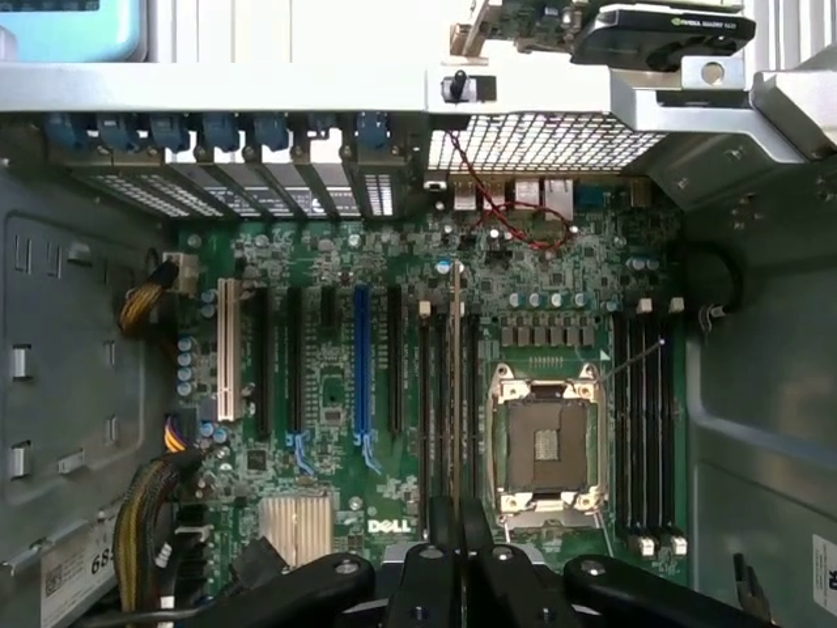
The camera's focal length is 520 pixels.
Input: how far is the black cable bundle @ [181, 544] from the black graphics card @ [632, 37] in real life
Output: Approximately 392 mm.
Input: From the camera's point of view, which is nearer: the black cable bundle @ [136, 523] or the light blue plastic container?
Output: The black cable bundle.
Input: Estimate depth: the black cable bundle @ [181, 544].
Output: Approximately 303 mm.
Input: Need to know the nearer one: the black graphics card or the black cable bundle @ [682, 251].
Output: The black graphics card.
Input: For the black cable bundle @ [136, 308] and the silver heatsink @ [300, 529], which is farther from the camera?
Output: The silver heatsink.
